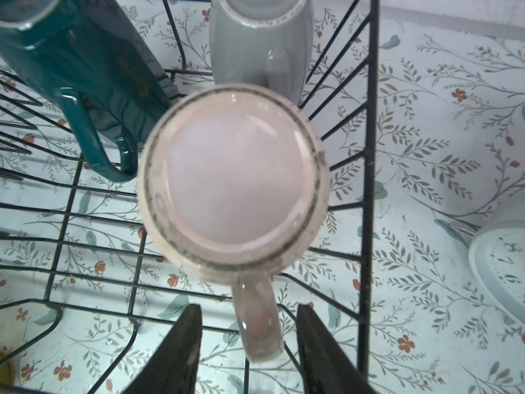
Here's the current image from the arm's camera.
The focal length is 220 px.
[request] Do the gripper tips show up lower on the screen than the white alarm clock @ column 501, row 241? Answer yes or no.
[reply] Yes.
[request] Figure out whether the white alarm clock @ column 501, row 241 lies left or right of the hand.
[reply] Right.
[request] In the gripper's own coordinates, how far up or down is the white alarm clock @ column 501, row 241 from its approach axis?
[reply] 2.4cm down.
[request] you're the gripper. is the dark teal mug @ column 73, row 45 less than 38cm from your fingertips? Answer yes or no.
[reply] Yes.
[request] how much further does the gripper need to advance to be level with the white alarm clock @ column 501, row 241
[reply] 8.1cm.
